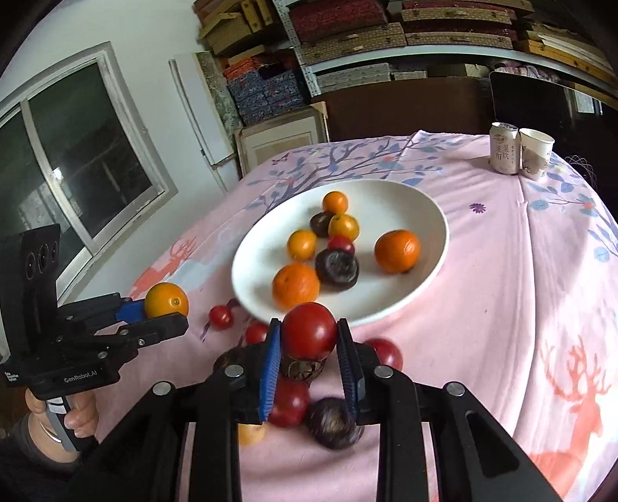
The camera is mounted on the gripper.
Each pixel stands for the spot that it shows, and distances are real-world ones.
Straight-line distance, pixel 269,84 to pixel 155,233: 113 cm.
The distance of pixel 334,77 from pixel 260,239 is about 119 cm.
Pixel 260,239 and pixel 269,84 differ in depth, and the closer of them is pixel 260,239.
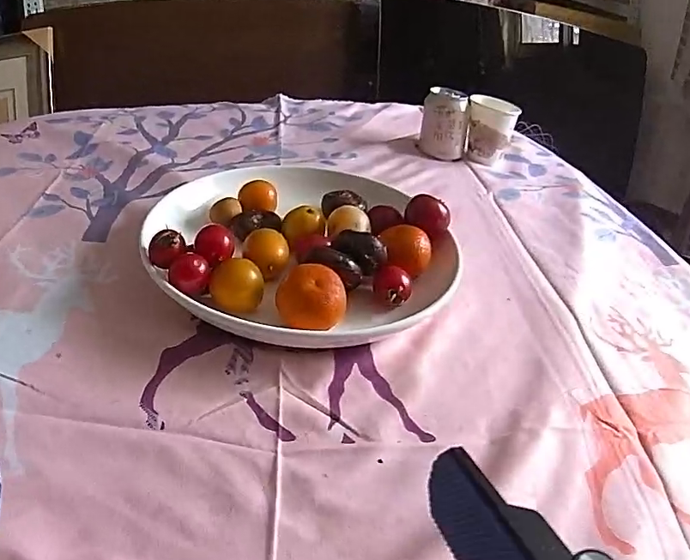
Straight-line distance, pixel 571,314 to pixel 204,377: 31 cm.
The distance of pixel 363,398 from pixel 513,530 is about 25 cm.
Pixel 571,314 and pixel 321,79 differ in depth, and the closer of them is pixel 571,314.
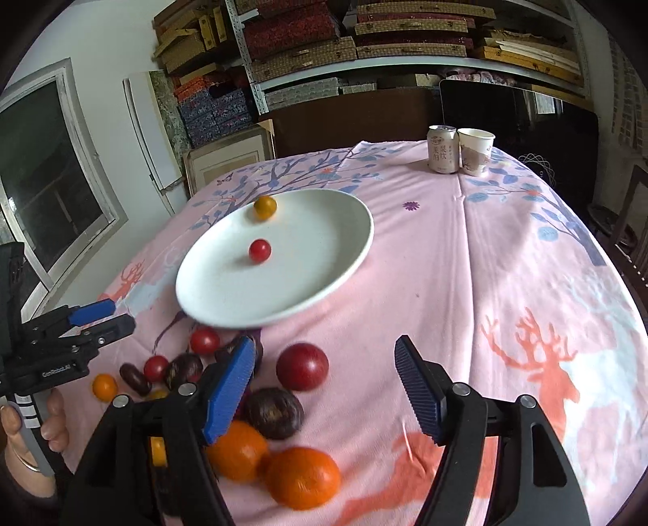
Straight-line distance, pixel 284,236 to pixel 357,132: 100 cm.
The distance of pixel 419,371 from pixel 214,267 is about 31 cm.
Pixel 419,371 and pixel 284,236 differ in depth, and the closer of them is pixel 419,371.
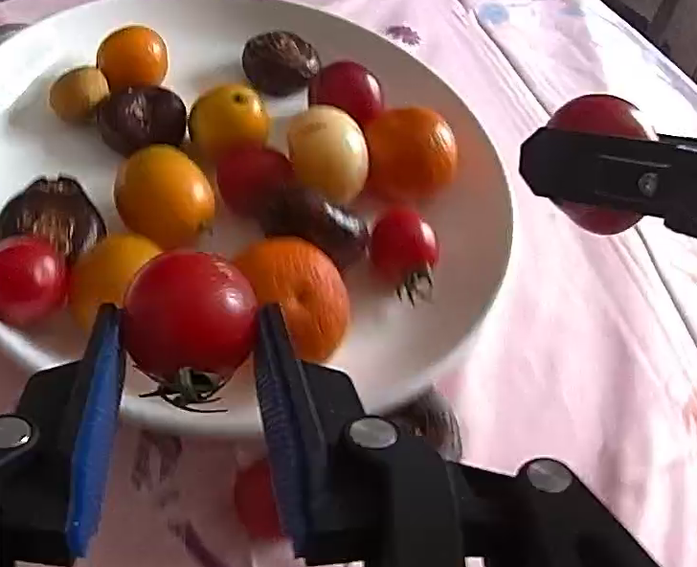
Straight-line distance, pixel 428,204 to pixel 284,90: 10 cm.
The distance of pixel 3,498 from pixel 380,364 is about 16 cm.
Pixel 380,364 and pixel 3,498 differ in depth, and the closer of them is pixel 3,498.
